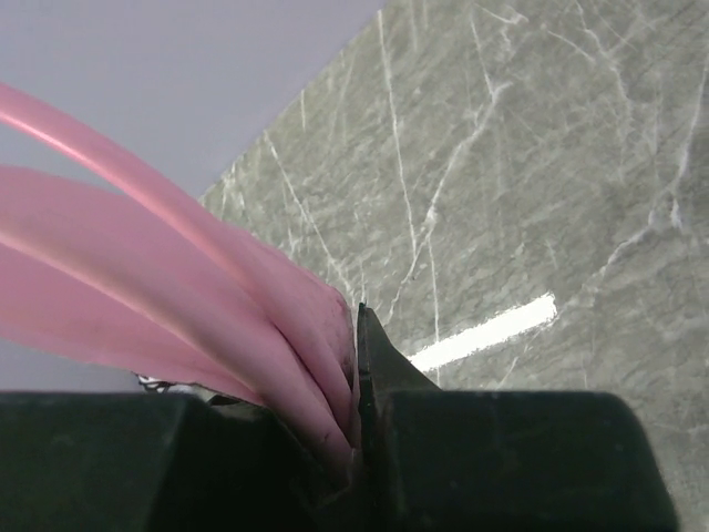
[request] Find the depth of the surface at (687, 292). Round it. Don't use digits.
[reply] thirty-two centimetres
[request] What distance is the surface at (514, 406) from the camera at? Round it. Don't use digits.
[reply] three centimetres
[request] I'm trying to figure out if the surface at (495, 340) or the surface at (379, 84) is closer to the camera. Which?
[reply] the surface at (495, 340)
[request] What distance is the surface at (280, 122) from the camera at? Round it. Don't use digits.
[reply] sixty-four centimetres
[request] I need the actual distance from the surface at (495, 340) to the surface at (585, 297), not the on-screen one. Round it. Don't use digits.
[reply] nine centimetres
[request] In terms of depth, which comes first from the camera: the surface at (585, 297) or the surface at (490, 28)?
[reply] the surface at (585, 297)
